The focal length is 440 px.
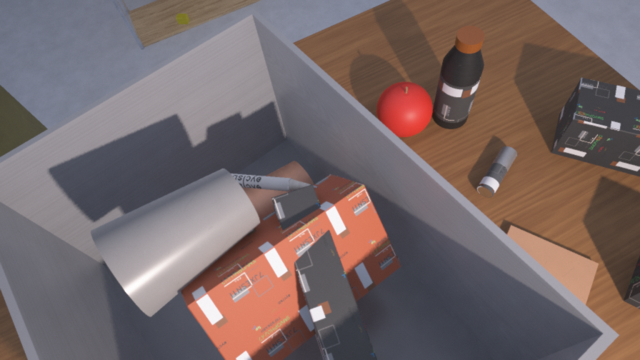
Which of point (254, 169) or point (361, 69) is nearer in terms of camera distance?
point (254, 169)

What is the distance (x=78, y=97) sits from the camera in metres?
1.97

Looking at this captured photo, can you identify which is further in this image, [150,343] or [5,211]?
[150,343]

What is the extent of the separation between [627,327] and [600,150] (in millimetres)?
205

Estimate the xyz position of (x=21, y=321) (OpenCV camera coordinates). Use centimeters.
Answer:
(-20.5, 9.8, 30.4)

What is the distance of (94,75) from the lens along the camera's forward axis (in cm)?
203.0

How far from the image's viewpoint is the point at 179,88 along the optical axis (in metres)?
0.44

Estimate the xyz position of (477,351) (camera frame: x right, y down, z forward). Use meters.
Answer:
(0.166, 0.181, 0.466)

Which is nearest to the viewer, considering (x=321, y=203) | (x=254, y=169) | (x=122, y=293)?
(x=321, y=203)

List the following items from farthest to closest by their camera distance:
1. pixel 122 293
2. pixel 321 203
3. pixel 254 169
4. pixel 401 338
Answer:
pixel 254 169 > pixel 122 293 > pixel 401 338 > pixel 321 203

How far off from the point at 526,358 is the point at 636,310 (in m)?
0.18

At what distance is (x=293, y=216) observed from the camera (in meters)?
0.37

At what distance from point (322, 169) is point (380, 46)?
25.3 cm

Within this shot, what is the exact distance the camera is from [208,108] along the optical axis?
0.48 metres

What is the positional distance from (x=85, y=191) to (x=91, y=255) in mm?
111

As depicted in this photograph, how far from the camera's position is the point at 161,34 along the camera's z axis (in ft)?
6.92

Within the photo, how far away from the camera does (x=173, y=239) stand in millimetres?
324

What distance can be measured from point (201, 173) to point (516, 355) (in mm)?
399

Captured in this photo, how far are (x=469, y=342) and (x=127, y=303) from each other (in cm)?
39.5

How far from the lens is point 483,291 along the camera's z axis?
37.5cm

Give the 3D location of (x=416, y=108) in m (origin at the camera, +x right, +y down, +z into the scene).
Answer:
(0.122, -0.089, 0.555)

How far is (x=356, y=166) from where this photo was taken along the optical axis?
45.3cm
